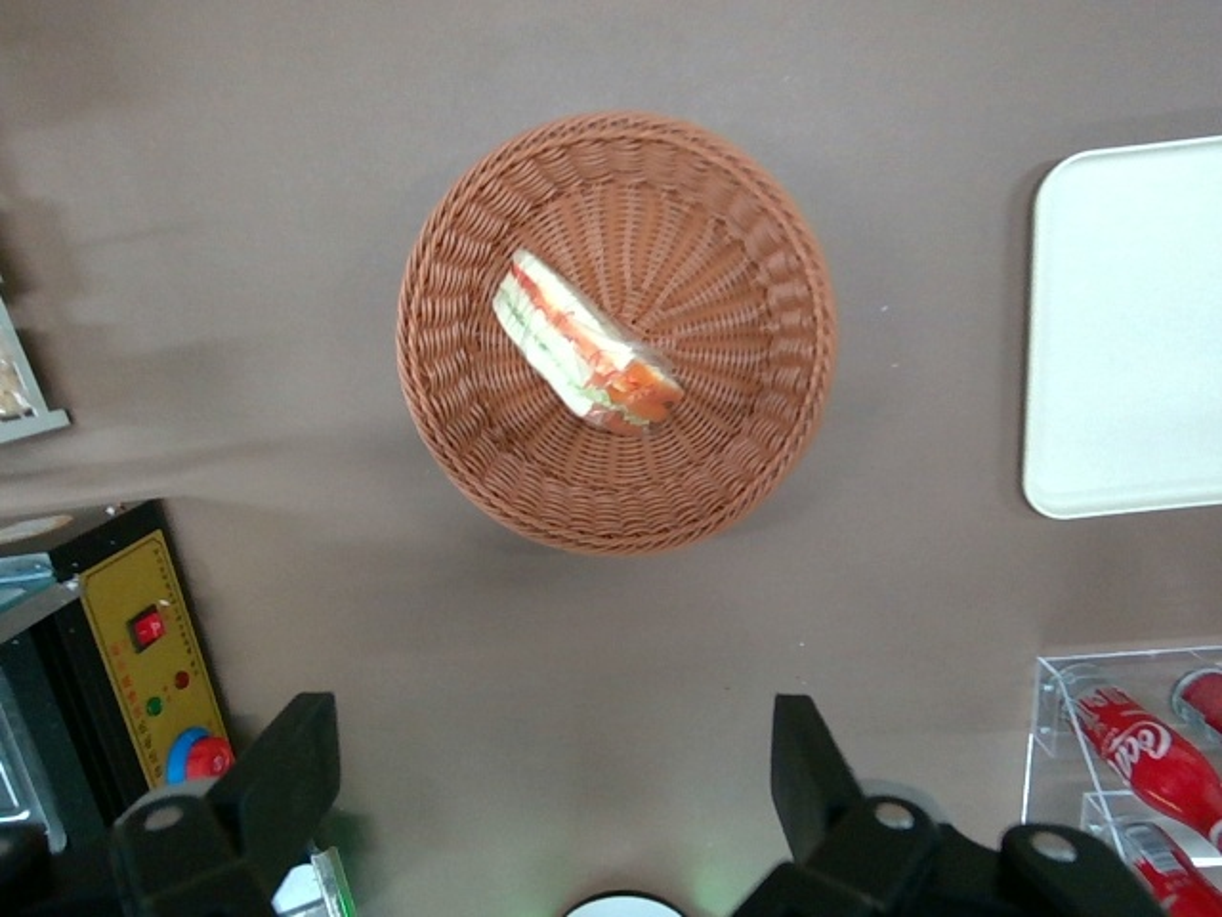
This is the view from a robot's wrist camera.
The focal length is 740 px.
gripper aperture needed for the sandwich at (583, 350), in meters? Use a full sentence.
In reality, the sandwich at (583, 350) is 0.051 meters wide.

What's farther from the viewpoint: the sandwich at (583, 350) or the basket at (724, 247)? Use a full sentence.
In terms of distance to the camera, between the sandwich at (583, 350) and the basket at (724, 247) the larger belongs to the basket.

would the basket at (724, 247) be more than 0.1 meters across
yes

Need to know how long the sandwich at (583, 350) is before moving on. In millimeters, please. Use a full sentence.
The span of the sandwich at (583, 350) along its longest direction is 139 millimeters.

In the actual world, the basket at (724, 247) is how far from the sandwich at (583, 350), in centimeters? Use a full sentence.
The straight-line distance between the basket at (724, 247) and the sandwich at (583, 350) is 14.8 centimeters.

